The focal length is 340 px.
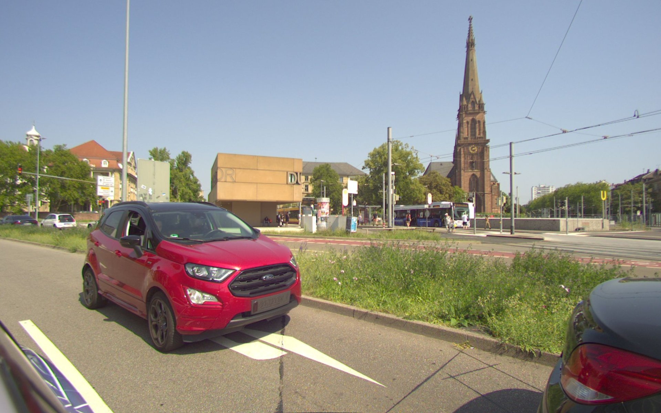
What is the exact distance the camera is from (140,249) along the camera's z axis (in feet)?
13.2

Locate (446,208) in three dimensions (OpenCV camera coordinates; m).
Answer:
(13.34, 0.38, 37.97)

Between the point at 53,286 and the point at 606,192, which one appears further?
the point at 606,192

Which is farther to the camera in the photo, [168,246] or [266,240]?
[266,240]

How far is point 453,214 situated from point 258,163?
21597 mm

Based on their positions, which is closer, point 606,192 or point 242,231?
point 242,231

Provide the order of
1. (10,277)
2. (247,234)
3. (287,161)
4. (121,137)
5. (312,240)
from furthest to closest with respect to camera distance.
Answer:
1. (287,161)
2. (312,240)
3. (121,137)
4. (10,277)
5. (247,234)

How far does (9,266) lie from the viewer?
395 inches

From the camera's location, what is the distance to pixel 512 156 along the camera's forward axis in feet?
89.1

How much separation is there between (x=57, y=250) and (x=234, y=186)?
21805 mm

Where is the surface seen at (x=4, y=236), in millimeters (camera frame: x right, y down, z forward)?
(-18652, 1766, 19992)

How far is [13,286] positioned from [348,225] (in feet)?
51.5

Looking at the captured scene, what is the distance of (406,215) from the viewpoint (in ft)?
156

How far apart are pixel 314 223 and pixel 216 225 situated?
1802cm

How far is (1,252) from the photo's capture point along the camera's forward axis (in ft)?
45.6

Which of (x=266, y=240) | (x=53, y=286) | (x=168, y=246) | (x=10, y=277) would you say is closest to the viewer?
(x=168, y=246)

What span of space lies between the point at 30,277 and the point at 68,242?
679cm

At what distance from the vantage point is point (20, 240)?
18252 millimetres

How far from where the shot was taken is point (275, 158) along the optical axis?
3730cm

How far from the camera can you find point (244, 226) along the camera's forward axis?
16.6 feet

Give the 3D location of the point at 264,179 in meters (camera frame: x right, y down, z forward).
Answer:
(-6.52, -2.66, 36.81)

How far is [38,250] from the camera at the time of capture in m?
14.7

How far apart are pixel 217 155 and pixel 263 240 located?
107 ft
